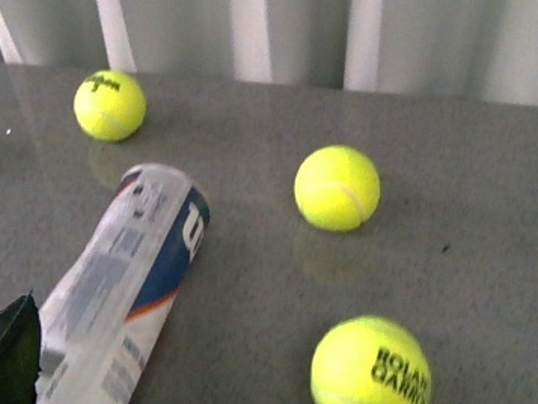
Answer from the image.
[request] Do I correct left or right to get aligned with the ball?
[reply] Right
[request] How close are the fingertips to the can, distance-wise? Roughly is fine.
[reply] 27 cm
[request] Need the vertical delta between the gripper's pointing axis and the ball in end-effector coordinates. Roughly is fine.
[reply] Down 17 cm
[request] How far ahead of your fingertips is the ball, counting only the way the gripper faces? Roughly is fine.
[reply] 14 cm
